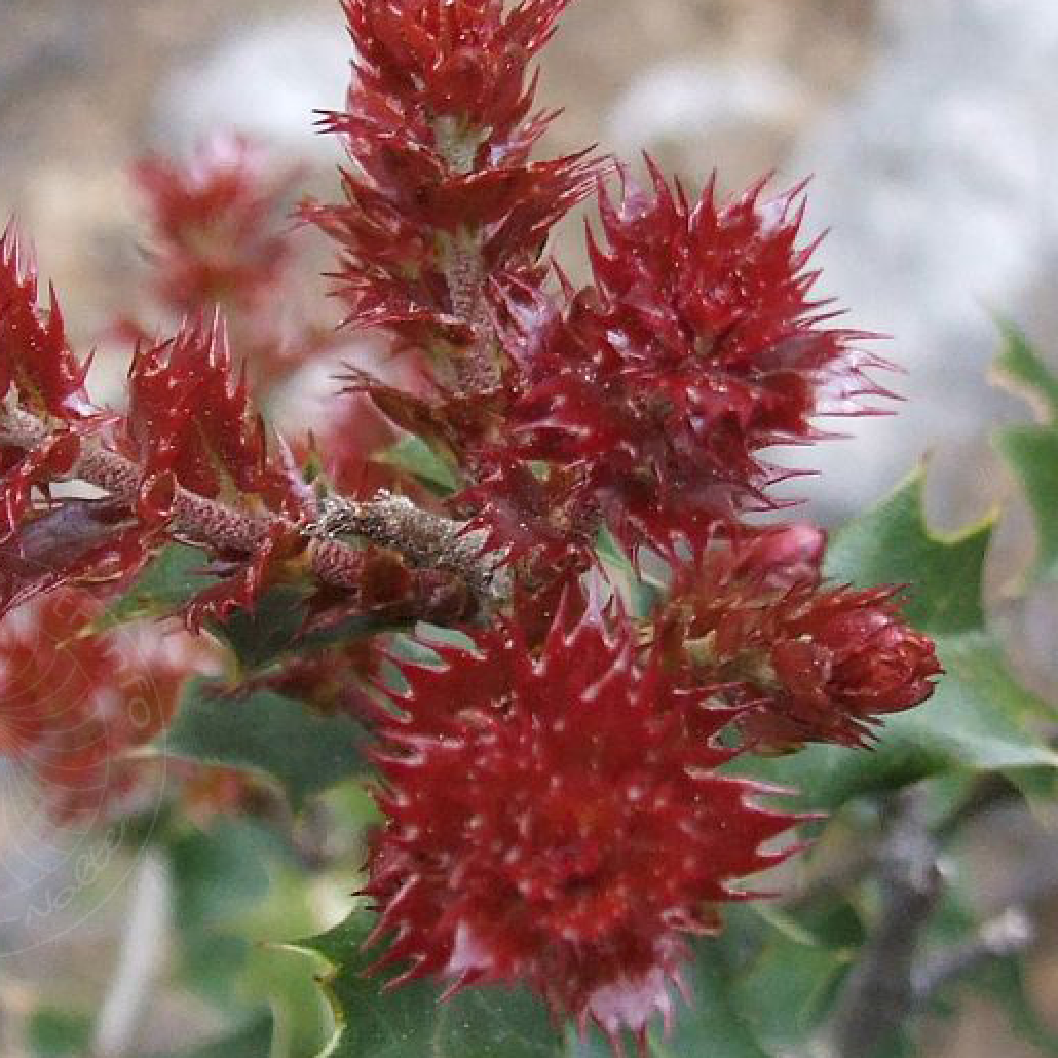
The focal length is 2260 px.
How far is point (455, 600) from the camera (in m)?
0.138
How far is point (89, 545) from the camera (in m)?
0.130
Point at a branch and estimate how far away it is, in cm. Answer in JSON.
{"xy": [329, 529], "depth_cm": 13.4}
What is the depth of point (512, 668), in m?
0.128
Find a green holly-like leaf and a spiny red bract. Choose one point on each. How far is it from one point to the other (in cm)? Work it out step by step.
Green holly-like leaf: at (268, 738), depth ≈ 16.4 cm
Spiny red bract: at (559, 822), depth ≈ 12.1 cm
Offset across the image ≈ 1.8 cm
Depth offset = 16.4 − 12.1 = 4.3 cm
Total distance = √(offset across the image² + depth offset²) = √(1.8² + 4.3²) = 4.7 cm
